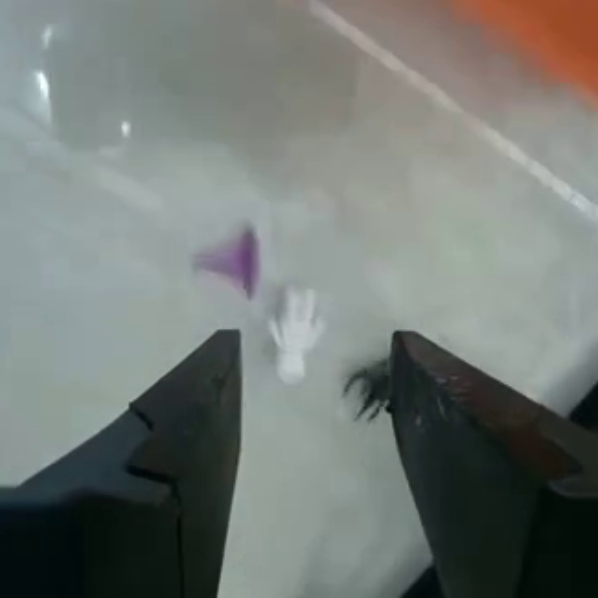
Direction to move the gripper sideways, toward the purple trinket at (230, 258): left.
The position of the purple trinket at (230, 258), relative to the white trinket at (295, 333) in the camera's left/right, up/down and forward/back directions, is 0.02 m to the left, 0.03 m up and 0.02 m back.
